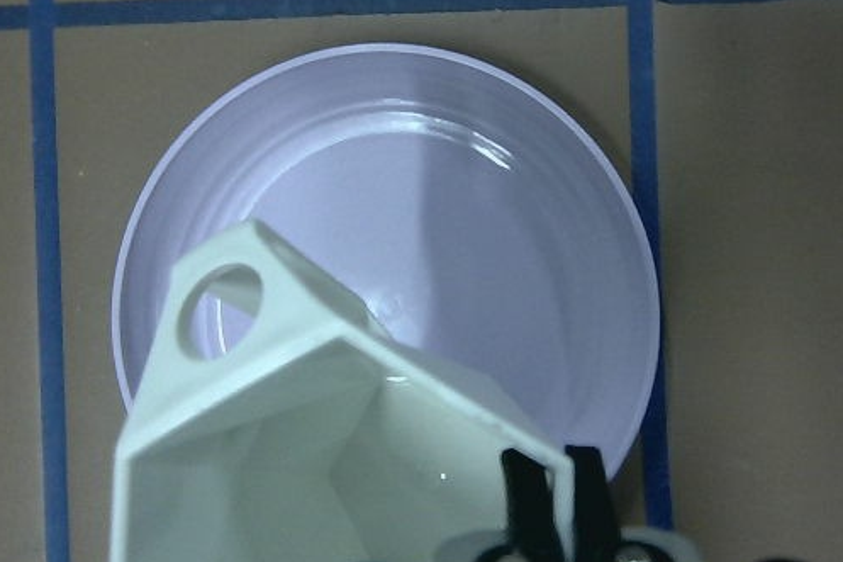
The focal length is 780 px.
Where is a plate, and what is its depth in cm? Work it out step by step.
Pixel: (418, 168)
Edges: (135, 204), (656, 280)
Size in pixels = √((656 − 135)² + (280 − 204)²) = 527 px
Real size ≈ 18.9 cm
Depth = focal length × real size ÷ size in pixels = 780 × 18.9 ÷ 527 = 28.0 cm
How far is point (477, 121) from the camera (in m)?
0.295
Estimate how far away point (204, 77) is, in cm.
30.9
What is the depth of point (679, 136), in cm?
30.3
